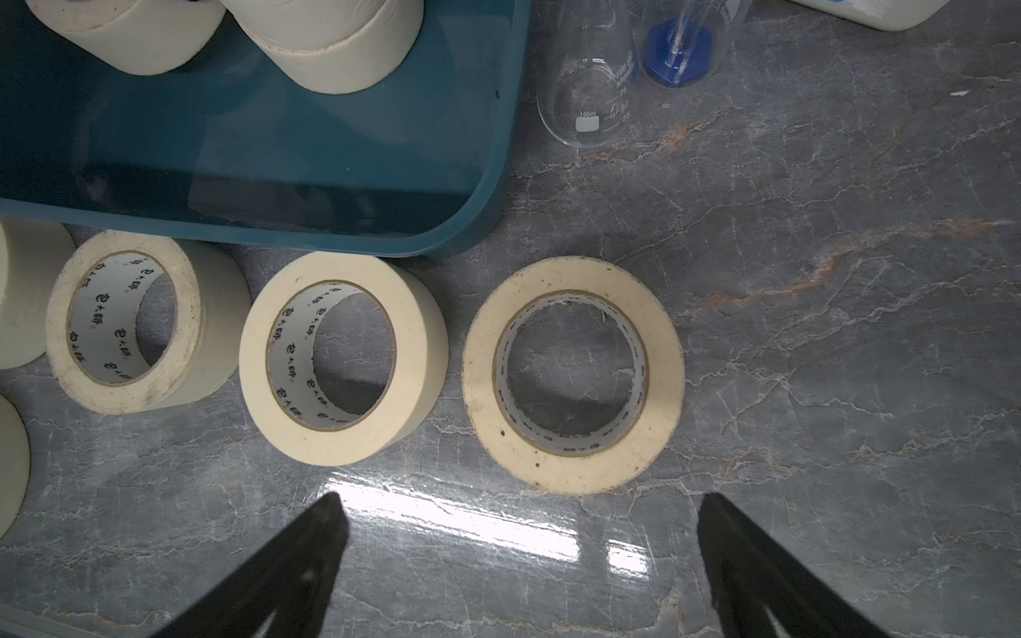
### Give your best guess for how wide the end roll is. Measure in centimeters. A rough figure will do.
11 centimeters

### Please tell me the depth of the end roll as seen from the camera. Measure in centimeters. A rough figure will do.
19 centimeters

